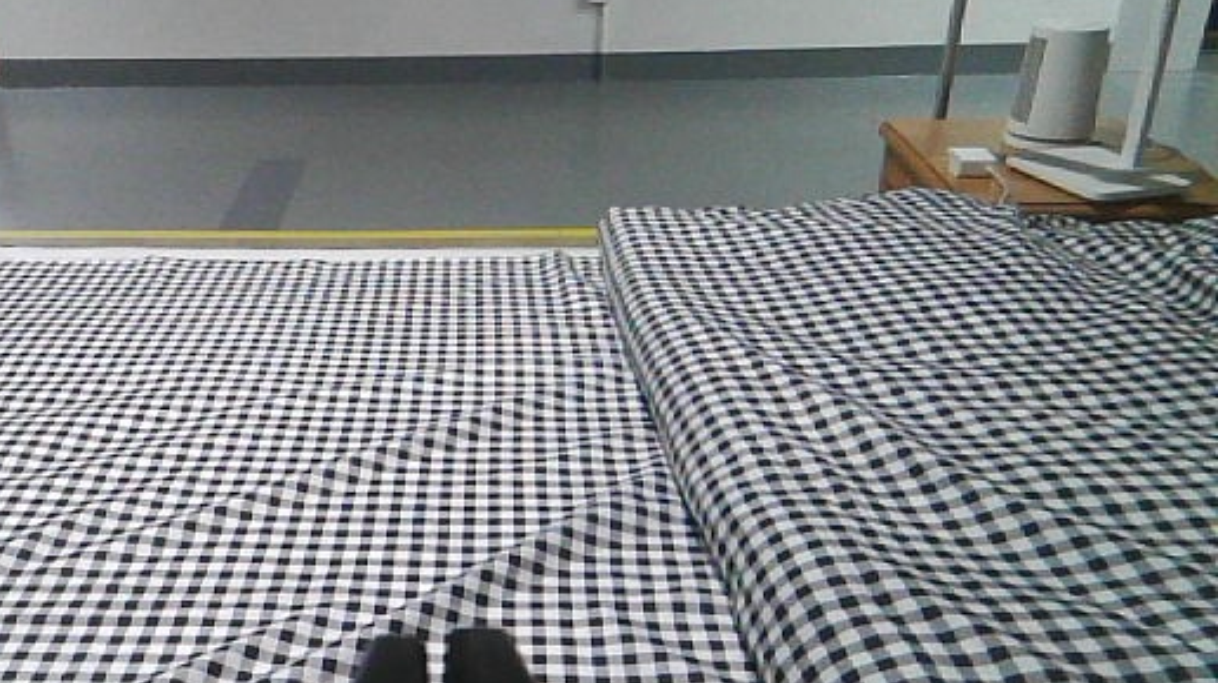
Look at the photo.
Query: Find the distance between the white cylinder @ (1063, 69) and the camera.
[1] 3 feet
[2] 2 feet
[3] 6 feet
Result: 3
